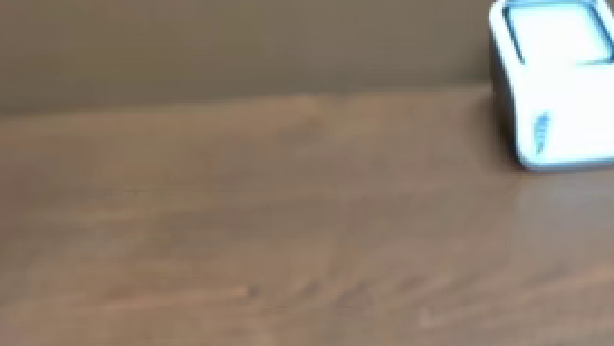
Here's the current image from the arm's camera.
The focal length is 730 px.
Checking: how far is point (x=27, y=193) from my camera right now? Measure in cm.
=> 55.6cm
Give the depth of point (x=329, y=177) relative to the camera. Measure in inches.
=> 20.6in
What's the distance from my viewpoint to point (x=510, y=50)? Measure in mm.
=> 501mm
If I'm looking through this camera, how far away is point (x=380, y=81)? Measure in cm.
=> 65.1cm
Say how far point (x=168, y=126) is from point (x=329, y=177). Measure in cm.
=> 17.2cm
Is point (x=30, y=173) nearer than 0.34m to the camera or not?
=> no
